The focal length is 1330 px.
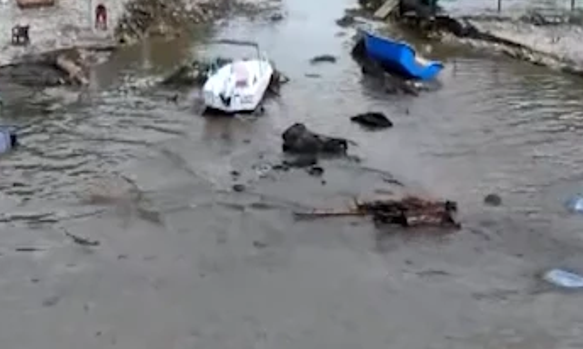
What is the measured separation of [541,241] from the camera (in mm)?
20423

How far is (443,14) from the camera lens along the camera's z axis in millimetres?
34772

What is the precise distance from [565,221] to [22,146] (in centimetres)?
981

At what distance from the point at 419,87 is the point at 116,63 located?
698 centimetres

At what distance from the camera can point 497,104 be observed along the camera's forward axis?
27892 millimetres

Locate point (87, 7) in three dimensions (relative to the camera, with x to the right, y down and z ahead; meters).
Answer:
(-5.24, -4.28, 33.96)

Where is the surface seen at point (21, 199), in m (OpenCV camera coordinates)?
(-4.42, 0.40, 21.57)

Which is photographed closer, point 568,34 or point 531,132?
point 531,132

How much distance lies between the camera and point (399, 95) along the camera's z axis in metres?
28.5

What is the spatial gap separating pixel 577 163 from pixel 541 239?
13.5 feet

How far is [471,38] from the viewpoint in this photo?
109 ft

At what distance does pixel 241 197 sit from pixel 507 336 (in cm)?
621

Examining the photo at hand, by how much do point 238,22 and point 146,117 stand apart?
10002 mm

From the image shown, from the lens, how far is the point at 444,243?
66.6 ft

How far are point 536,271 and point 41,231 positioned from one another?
745 cm

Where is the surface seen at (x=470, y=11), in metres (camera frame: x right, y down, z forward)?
(4.77, -4.37, 35.78)

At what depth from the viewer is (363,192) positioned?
22.3 meters

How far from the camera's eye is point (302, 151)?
2399 cm

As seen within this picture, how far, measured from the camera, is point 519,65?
1225 inches

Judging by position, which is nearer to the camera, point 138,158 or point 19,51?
point 138,158
